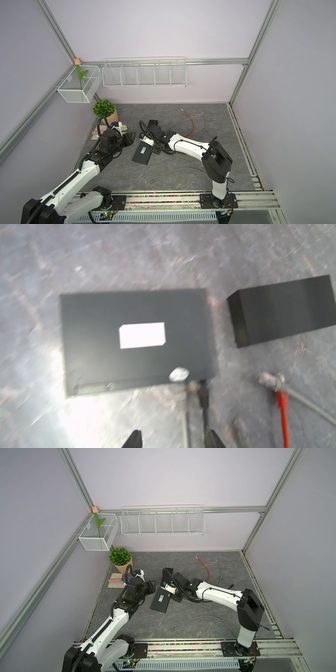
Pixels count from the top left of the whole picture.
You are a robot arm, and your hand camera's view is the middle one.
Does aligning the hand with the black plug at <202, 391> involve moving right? Yes.
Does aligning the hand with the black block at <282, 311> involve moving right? Yes.
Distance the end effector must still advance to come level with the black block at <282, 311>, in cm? 12.9
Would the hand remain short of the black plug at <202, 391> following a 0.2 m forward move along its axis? No.
